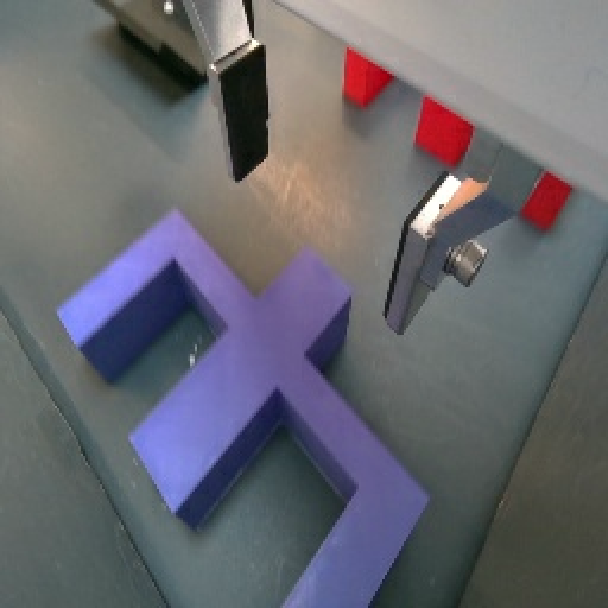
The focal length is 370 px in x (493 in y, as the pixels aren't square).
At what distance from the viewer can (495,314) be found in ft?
0.646

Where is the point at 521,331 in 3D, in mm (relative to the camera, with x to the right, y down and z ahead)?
(117, 11, 193)

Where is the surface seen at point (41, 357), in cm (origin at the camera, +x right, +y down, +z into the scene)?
(-13.4, 2.1, 19.2)

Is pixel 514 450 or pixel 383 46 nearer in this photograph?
pixel 383 46

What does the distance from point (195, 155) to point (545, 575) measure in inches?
9.78

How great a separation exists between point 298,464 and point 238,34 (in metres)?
0.140

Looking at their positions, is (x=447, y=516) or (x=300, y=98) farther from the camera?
(x=300, y=98)

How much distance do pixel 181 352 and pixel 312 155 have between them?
0.433 feet

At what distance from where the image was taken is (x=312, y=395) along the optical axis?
149 millimetres

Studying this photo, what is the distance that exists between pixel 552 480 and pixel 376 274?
0.107 metres

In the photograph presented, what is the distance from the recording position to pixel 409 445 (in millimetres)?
169

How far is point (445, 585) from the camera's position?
0.478ft

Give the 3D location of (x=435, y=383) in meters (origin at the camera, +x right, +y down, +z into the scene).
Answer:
(0.068, 0.030, 0.182)

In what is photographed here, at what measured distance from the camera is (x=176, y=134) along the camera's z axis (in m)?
0.264

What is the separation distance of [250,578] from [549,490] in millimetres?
120

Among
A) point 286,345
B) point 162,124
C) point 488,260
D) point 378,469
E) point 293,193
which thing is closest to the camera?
point 378,469

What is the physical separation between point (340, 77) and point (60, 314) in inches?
9.08

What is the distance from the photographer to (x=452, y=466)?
0.541 feet

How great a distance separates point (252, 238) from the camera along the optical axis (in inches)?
8.75

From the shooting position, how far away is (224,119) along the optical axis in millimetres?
159

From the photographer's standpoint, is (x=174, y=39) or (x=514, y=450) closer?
(x=514, y=450)

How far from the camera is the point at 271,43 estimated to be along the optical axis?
1.017 feet

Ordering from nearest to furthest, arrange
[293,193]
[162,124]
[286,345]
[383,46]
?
1. [383,46]
2. [286,345]
3. [293,193]
4. [162,124]
